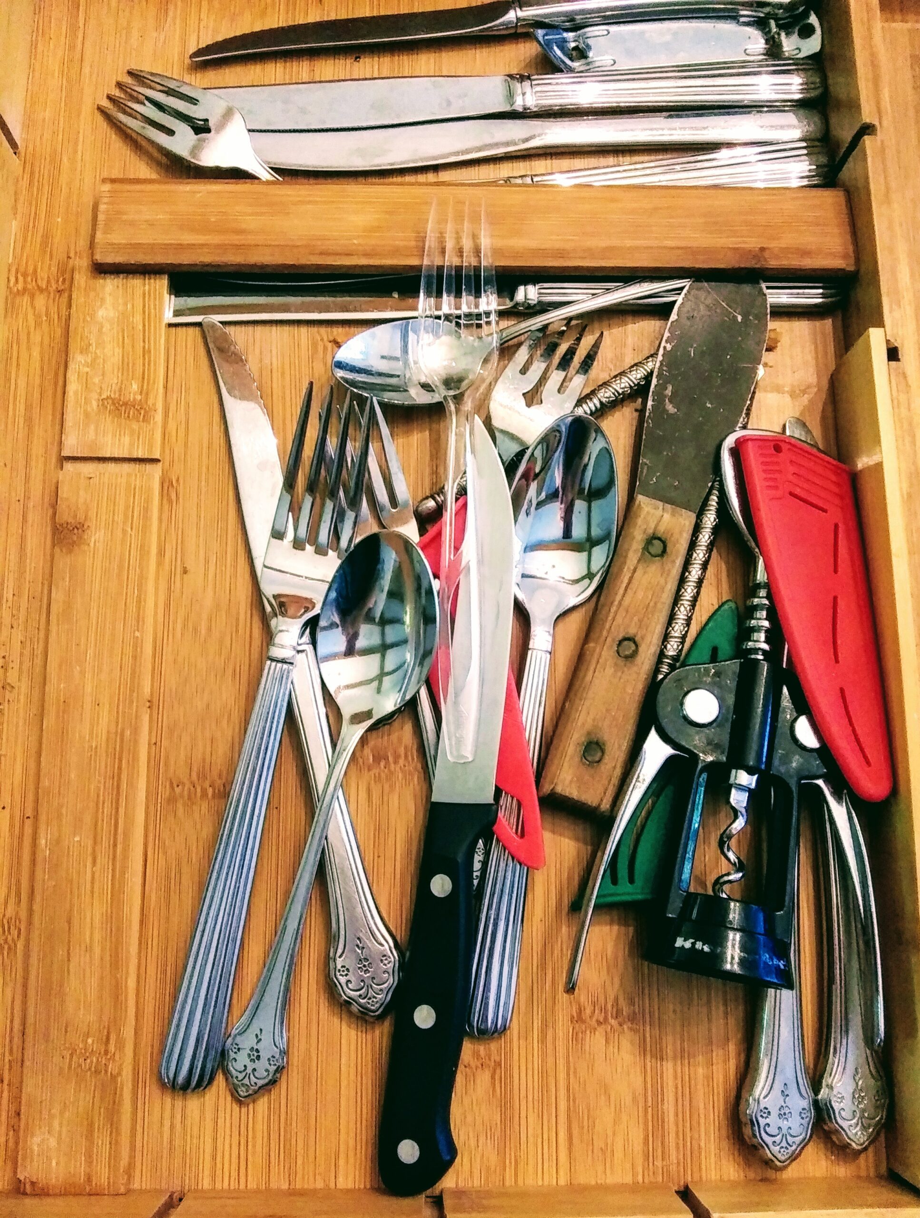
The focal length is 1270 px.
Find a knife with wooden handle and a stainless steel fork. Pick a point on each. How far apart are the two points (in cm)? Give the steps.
Knife with wooden handle: at (657, 533), depth ≈ 38.3 cm
Stainless steel fork: at (262, 741), depth ≈ 36.6 cm
Difference across the image ≈ 13.1 cm
Depth difference = 38.3 - 36.6 = 1.7 cm
Total distance = √(difference across the image² + depth difference²) = √(13.1² + 1.7²) = 13.2 cm
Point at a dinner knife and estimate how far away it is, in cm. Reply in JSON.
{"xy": [451, 875], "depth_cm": 34.9}
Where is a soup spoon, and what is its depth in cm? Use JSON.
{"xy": [366, 693], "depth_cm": 37.1}
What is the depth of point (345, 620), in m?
0.374
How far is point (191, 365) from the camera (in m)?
0.404
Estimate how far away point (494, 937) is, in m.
0.357
